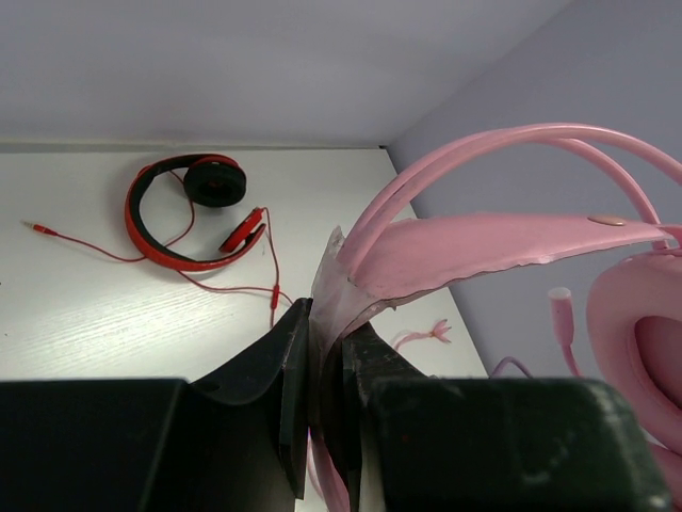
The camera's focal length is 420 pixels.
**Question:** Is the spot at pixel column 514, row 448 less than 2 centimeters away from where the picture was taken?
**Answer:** No.

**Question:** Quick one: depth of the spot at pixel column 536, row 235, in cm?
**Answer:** 13.7 centimeters.

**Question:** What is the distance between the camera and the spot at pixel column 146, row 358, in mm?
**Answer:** 515 millimeters.

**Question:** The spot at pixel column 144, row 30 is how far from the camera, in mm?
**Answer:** 441 millimeters.

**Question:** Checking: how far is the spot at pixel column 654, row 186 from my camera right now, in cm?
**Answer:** 68.3 centimeters.

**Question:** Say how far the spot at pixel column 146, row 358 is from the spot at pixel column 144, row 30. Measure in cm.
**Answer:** 37.6 centimeters.

